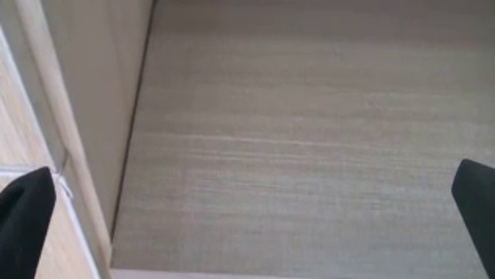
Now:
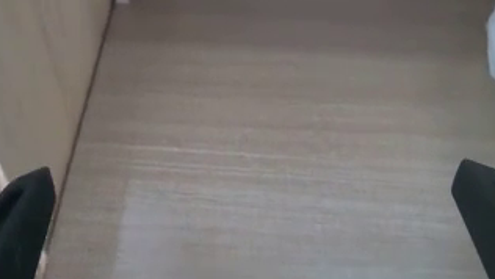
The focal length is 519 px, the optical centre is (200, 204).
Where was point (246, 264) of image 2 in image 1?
[310, 249]
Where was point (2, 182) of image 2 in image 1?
[82, 169]
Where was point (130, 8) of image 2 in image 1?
[173, 1]
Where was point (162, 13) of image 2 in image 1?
[204, 5]
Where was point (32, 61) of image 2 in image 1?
[103, 50]
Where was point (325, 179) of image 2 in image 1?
[379, 166]
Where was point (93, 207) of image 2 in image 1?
[154, 196]
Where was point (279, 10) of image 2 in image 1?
[320, 1]
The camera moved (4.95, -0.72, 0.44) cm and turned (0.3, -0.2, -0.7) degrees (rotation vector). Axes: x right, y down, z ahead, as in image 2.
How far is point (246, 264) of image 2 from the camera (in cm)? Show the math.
Same point in image 1: (310, 249)
Lens distortion: small
With the camera's turn undone = (310, 249) rotated by (-0.3, 0.2, 0.7) degrees = (311, 253)
Shift in x = 311 − 246 = 65 px
Pixels from centre = 311 − 200 = 111 px
Depth = (focal length × move right − pixels from centre × move ahead) / shift = (519 × 4.95 − 111 × 0.44) / 65 = (2569.05 − 48.84) / 65 = 2520.21 / 65 = 38.8 cm
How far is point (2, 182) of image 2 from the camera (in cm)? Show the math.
Same point in image 1: (82, 169)
Lens distortion: small
With the camera's turn undone = (82, 169) rotated by (-0.3, 0.2, 0.7) degrees = (84, 170)
Shift in x = 84 − 2 = 82 px
Pixels from centre = 84 − 200 = -116 px
Depth = (focal length × move right − pixels from centre × move ahead) / shift = (519 × 4.95 − (-116) × 0.44) / 82 = (2569.05 − (-51.04)) / 82 = 2620.09 / 82 = 32.0 cm
